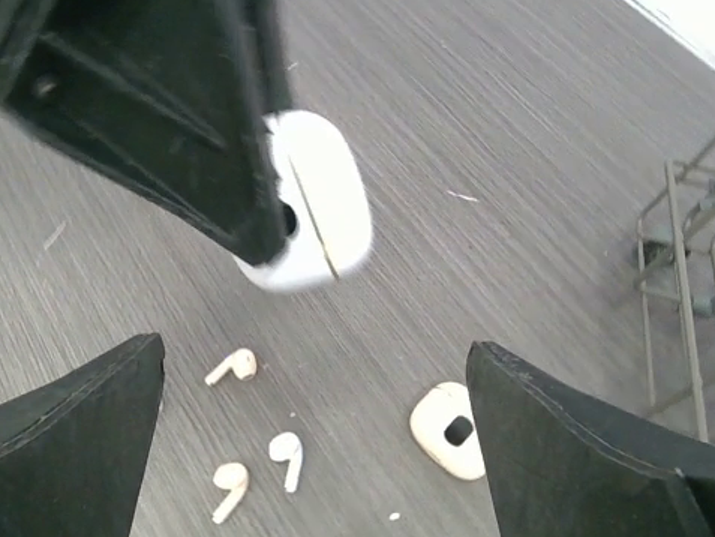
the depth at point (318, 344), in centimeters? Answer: 36.8 centimeters
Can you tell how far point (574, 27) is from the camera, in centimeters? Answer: 59.0 centimeters
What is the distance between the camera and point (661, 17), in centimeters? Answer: 62.9 centimeters
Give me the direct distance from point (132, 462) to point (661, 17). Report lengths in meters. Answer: 0.692 meters
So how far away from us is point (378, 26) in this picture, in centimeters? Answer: 54.6 centimeters
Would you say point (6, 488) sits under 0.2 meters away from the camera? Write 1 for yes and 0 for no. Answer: 1
